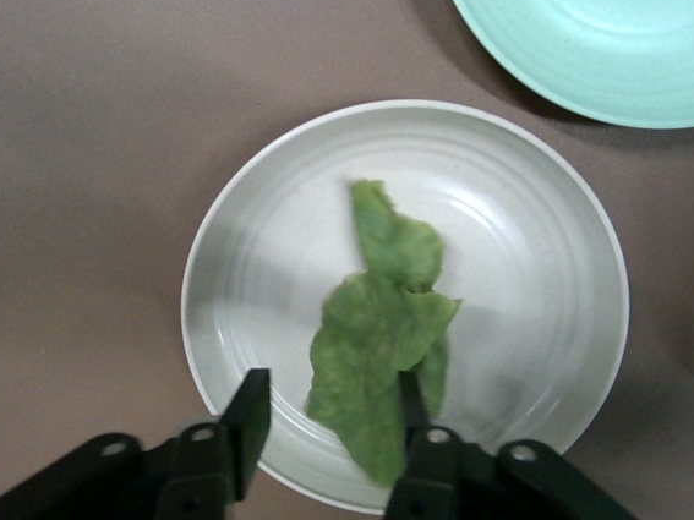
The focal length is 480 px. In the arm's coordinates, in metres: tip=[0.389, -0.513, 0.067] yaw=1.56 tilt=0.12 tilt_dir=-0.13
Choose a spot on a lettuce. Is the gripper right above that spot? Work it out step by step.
Lettuce: at (378, 324)
Spot straight below the gripper: (340, 347)
Error right in the image: about 0.017 m
Error up in the image: about 0.011 m
Image right, in the arm's axes = (cos(yaw), sin(yaw)) = (cos(1.56), sin(1.56)) = (0.011, 1.000)
Image up, in the arm's axes = (-sin(yaw), cos(yaw)) = (-1.000, 0.011)
Move = error right * image right + error up * image up = 0.017 * (0.011, 1.000) + 0.011 * (-1.000, 0.011) = (-0.011, 0.017) m
Goal = tip + move = (0.389, -0.513) + (-0.011, 0.017) = (0.378, -0.496) m
Distance to move = sqrt((-0.011)^2 + 0.017^2) = 0.02025 m
Lined up (within 0.02 m)? 0.02025 >= 0.02, so no
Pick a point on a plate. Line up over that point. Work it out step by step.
Plate: at (524, 263)
Spot straight below the gripper: (340, 347)
Error right in the image: about 0.085 m
Error up in the image: about 0.034 m
Image right, in the arm's axes = (cos(yaw), sin(yaw)) = (cos(1.56), sin(1.56)) = (0.011, 1.000)
Image up, in the arm's axes = (-sin(yaw), cos(yaw)) = (-1.000, 0.011)
Move = error right * image right + error up * image up = 0.085 * (0.011, 1.000) + 0.034 * (-1.000, 0.011) = (-0.033, 0.085) m
Goal = tip + move = (0.389, -0.513) + (-0.033, 0.085) = (0.356, -0.428) m
Distance to move = sqrt((-0.033)^2 + 0.085^2) = 0.091 m
Lined up to begin with (within 0.02 m)? 0.091 >= 0.02, so no
